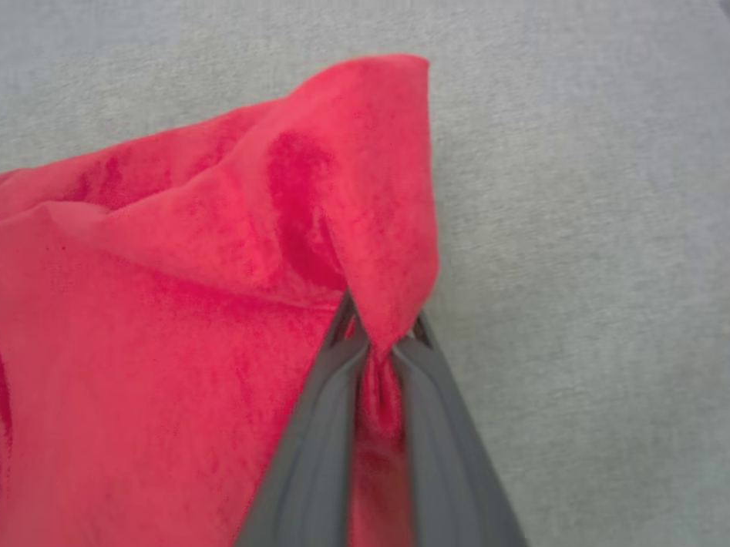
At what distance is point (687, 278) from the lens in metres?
0.147

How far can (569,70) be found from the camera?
0.174m

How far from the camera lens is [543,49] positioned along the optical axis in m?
0.178

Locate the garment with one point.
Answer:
[154, 303]

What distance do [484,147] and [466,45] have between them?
0.057 m

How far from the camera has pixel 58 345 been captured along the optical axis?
165 millimetres

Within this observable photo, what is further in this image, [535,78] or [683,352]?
[535,78]

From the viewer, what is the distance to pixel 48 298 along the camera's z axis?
6.49 inches

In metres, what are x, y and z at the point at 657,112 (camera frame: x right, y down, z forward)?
(0.133, -0.073, 0.162)

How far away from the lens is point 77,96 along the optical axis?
196 mm

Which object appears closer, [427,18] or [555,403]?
[555,403]

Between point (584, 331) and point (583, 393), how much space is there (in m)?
0.024

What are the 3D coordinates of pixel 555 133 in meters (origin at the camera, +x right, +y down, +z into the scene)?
(0.087, -0.064, 0.168)

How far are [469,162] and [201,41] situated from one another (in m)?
0.155

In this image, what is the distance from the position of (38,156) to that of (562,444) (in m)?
0.278

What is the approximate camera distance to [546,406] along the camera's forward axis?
147mm

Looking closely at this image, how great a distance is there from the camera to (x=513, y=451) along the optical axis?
0.480 ft

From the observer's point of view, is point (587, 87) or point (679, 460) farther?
point (587, 87)
